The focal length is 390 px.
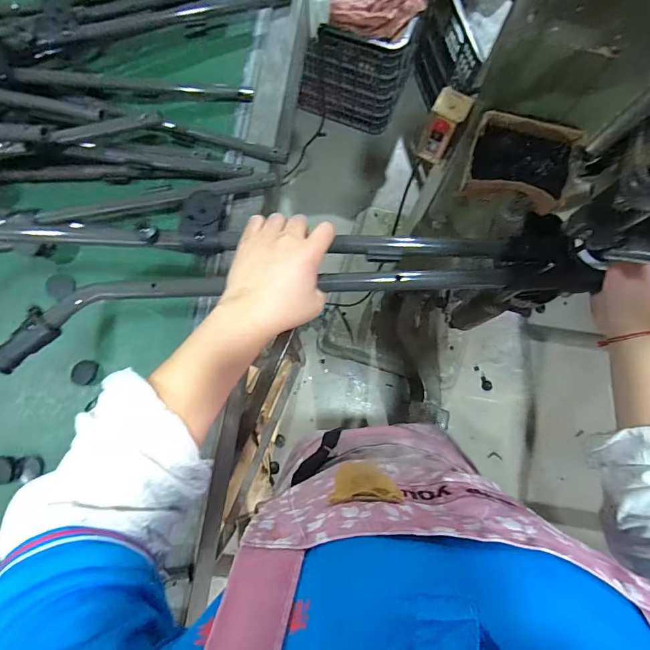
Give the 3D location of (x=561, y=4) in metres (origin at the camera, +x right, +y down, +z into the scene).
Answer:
(0.228, -0.310, 0.377)

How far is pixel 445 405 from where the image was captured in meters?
1.33

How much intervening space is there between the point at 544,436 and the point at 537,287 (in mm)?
1148

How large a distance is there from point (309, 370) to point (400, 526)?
1154 mm

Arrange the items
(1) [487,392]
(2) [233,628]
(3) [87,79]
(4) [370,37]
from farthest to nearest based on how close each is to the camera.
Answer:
(1) [487,392]
(4) [370,37]
(3) [87,79]
(2) [233,628]

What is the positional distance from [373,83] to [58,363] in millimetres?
1330

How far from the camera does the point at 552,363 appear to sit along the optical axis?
1.35m

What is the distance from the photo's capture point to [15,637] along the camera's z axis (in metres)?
0.20

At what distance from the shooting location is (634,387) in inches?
13.92

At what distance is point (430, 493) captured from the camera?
0.955ft

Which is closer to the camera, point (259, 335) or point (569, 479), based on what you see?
point (259, 335)

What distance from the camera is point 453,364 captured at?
1.31m

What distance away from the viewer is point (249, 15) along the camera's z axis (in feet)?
2.10

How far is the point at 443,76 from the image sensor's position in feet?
4.82

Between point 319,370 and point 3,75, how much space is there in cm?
105.5

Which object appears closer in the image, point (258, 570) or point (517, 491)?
point (258, 570)

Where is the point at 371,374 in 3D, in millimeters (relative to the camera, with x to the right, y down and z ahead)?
(165, 174, 1383)

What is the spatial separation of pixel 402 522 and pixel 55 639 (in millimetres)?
189

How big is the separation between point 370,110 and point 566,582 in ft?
5.10

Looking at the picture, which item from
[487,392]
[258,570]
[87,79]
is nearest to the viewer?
[258,570]

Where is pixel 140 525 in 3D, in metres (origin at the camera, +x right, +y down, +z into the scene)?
(-0.127, 0.138, 0.269)

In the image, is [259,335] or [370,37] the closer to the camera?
[259,335]

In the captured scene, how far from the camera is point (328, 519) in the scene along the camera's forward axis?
9.09 inches
